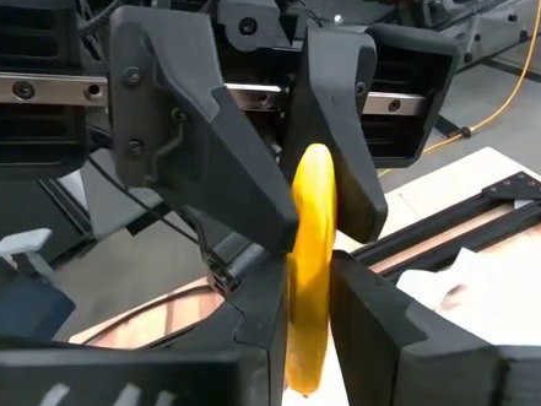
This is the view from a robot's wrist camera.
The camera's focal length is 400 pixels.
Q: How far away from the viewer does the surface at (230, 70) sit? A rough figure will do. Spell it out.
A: fifteen centimetres
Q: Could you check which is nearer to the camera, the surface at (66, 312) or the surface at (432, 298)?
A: the surface at (432, 298)
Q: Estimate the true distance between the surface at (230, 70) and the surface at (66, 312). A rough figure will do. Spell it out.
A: one hundred fifty-four centimetres
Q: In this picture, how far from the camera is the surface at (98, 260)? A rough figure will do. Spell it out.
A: two hundred seventy centimetres
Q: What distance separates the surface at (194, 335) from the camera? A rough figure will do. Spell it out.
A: six centimetres
